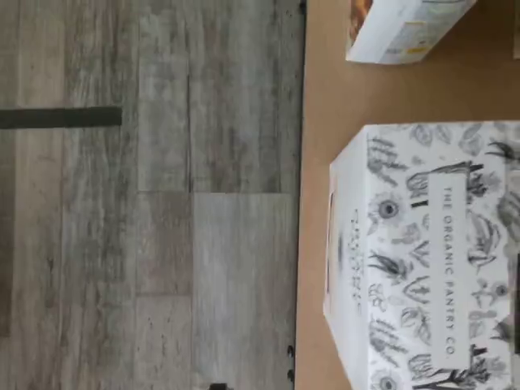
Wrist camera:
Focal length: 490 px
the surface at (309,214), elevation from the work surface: 0.0 inches
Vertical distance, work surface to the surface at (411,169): 7.2 inches
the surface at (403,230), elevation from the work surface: 7.2 inches
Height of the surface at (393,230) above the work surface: 7.2 inches
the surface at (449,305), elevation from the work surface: 7.4 inches
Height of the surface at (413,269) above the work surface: 7.3 inches
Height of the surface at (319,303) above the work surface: 0.0 inches
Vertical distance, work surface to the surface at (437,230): 7.3 inches
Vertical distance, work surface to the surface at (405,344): 7.3 inches
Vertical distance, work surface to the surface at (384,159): 7.1 inches
